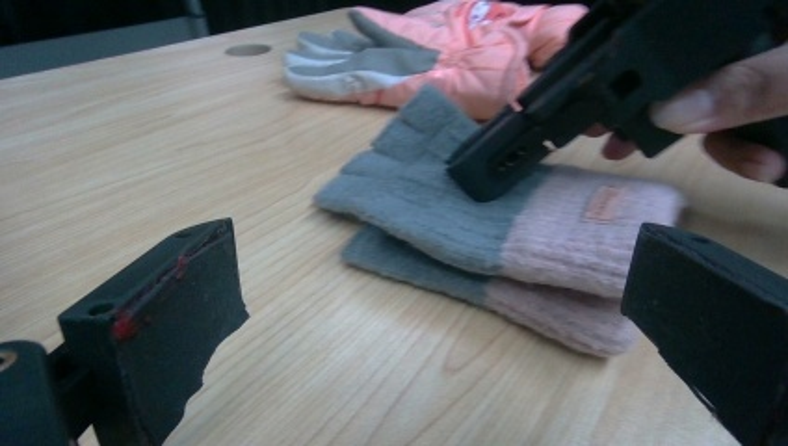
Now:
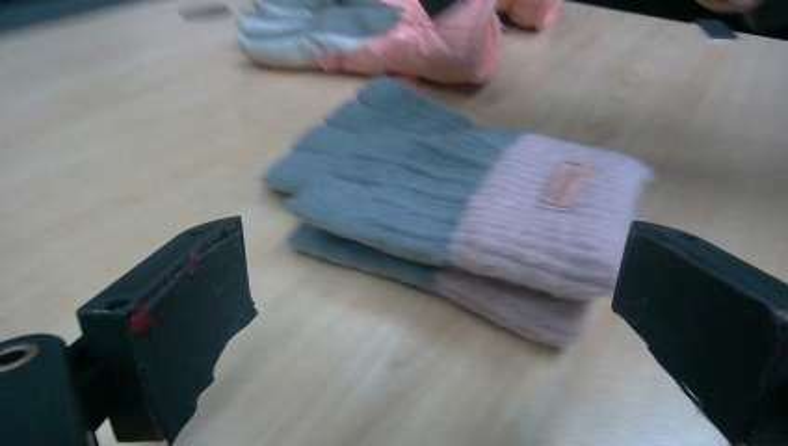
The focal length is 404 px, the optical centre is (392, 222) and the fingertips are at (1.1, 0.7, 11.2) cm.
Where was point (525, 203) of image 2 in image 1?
[567, 219]
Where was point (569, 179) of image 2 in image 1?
[607, 197]
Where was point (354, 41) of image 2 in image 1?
[393, 78]
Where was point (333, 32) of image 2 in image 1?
[373, 70]
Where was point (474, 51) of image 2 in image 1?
[507, 90]
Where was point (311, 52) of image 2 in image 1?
[352, 87]
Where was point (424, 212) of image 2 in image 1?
[473, 228]
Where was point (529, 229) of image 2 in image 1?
[574, 237]
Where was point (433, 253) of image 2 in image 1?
[485, 258]
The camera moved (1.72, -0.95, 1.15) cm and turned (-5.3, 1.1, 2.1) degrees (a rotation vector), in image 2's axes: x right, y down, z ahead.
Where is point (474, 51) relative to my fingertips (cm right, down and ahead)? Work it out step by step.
Match in image 1: (507, 90)
Lens distortion: small
Corrected for the turn = (507, 90) rotated by (5.3, -1.1, -2.1) degrees = (497, 44)
Disparity in x = 497 − 474 = 23 px
Pixels from centre = 497 − 392 = 105 px
Depth = (focal length × move right − pixels from centre × move ahead) / disparity = (404 × 1.72 − 105 × 1.15) / 23 = (694.88 − 120.75) / 23 = 574.13 / 23 = 25.0 cm
Right of the camera ≈ 5.2 cm
Down from the camera ≈ -10.7 cm
Offset = (right, down, depth) − fingertips = (5.2, -10.7, 25.0) − (1.1, 0.7, 11.2) = (4.1, -11.4, 13.8) cm
Between the fingers? no
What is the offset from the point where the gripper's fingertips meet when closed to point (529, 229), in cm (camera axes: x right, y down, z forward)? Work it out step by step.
Match in image 1: (574, 237)
Lens distortion: small
Corrected for the turn = (574, 237) rotated by (5.3, -1.1, -2.1) degrees = (565, 193)
Disparity in x = 565 − 529 = 36 px
Pixels from centre = 565 − 392 = 173 px
Depth = (focal length × move right − pixels from centre × move ahead) / disparity = (404 × 1.72 − 173 × 1.15) / 36 = (694.88 − 198.95) / 36 = 495.93 / 36 = 13.8 cm
Right of the camera = (x − centre x) × depth / focal length = (529 − 392) × 13.8 / 404 = 4.7 cm
Down from the camera = (y − centre y) × depth / focal length = (229 − 222) × 13.8 / 404 = 0.2 cm
Offset = (right, down, depth) − fingertips = (4.7, 0.2, 13.8) − (1.1, 0.7, 11.2) = (3.6, -0.5, 2.6) cm
Between the fingers? no
